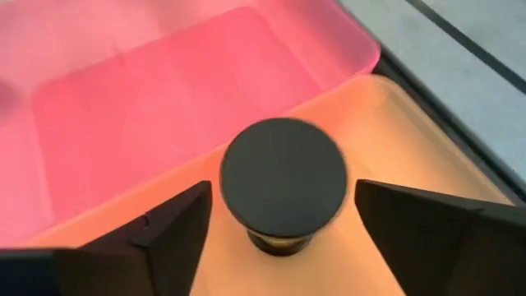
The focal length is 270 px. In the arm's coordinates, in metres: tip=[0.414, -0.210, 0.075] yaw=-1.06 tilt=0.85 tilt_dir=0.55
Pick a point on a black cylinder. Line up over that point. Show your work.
Black cylinder: pixel (283, 181)
Where the gripper would land: (287, 193)
Gap right in the image: about -0.003 m
Gap up in the image: about -0.001 m
Image right, in the arm's axes = (cos(yaw), sin(yaw)) = (cos(-1.06), sin(-1.06)) = (0.489, -0.872)
Image up, in the arm's axes = (-sin(yaw), cos(yaw)) = (0.872, 0.489)
Move = gap right * image right + gap up * image up = -0.003 * (0.489, -0.872) + (-0.001) * (0.872, 0.489) = (-0.002, 0.002) m
Goal = tip + move = (0.414, -0.210) + (-0.002, 0.002) = (0.412, -0.208) m
Distance to move = sqrt((-0.002)^2 + 0.002^2) = 0.003 m
Lined up before moving (within 0.02 m)? 0.003 < 0.02, so yes
